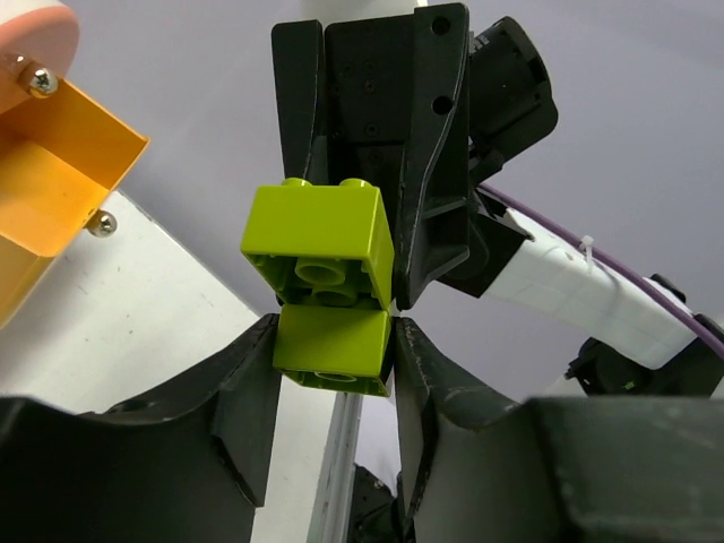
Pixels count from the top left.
Comparing the orange drawer at (45,192) and the lime lego at (322,243), the smaller distance from the camera belongs to the lime lego.
Measured from the camera, the surface at (720,338) is 33.3 cm away.
The range from the camera to the surface at (210,394) is 8.1 cm.
The camera sees the surface at (32,429) at a depth of 3.8 cm.
